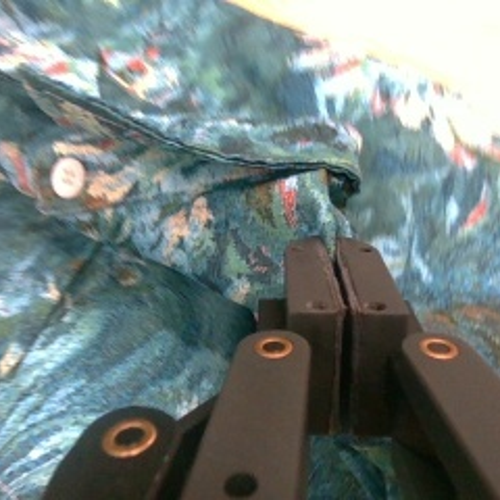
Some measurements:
A tool is carried from the white button at [67, 176] straight over to the buttoned placket. Does it head left or right in the picture?
right

A person facing the same way as the camera: which side of the buttoned placket is the white button at [67, 176] on for them, right or left?
left

